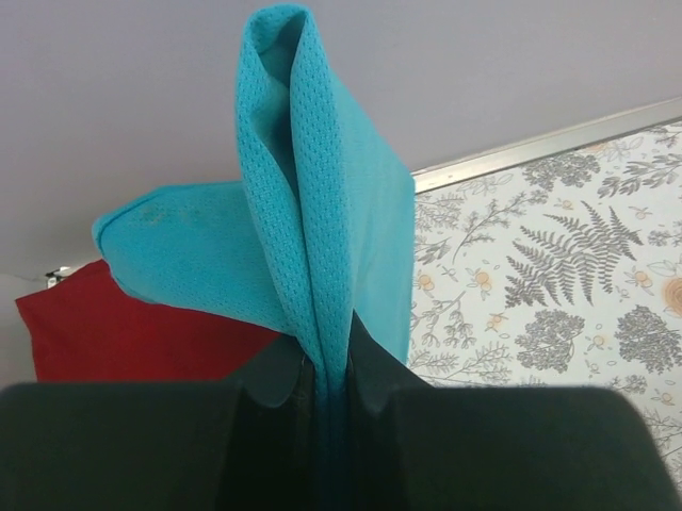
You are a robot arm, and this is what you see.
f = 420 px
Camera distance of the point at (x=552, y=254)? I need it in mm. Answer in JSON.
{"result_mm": 425}
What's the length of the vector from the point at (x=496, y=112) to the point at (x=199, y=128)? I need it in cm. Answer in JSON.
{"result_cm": 27.2}
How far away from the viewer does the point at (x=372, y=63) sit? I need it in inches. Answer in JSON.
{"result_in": 11.3}
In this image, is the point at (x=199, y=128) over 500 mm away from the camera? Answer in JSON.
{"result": false}
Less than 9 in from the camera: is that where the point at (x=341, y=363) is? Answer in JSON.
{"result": true}
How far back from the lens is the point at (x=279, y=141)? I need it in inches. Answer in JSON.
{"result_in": 3.9}
